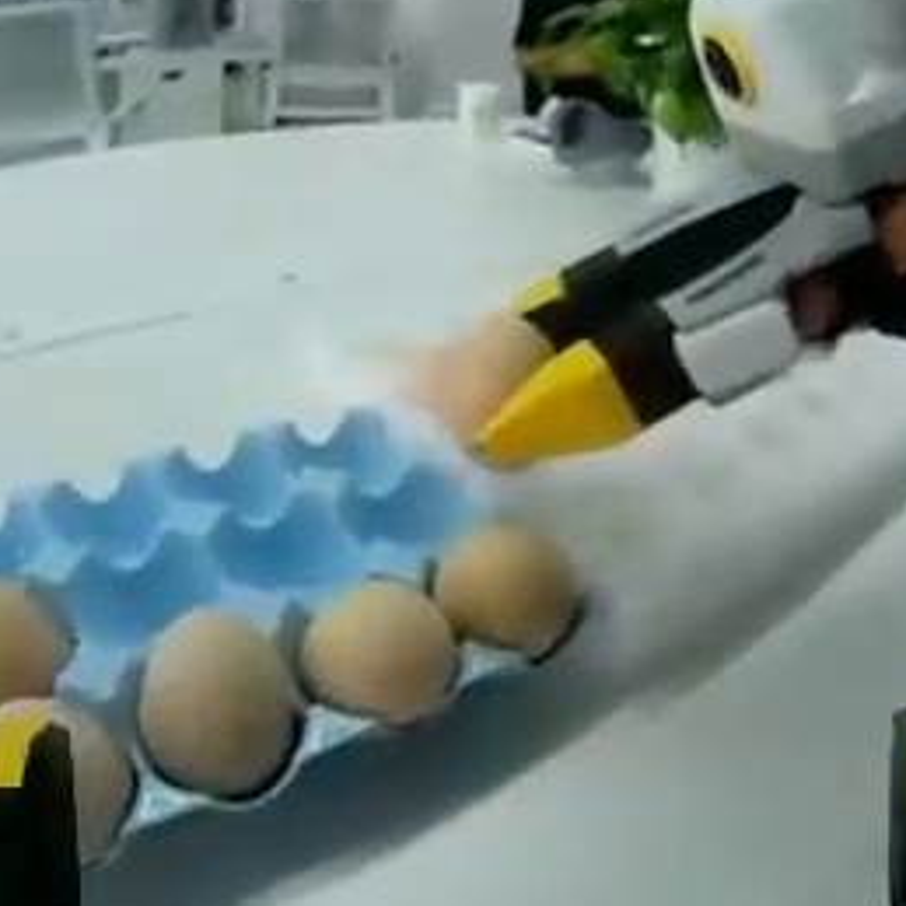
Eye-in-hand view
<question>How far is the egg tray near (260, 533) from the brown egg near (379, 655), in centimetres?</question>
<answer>8.3 cm.</answer>
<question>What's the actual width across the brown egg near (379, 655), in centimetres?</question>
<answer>4.0 cm.</answer>
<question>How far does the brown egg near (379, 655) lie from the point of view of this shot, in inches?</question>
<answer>6.9 in.</answer>
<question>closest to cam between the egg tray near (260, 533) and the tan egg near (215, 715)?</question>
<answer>The tan egg.</answer>
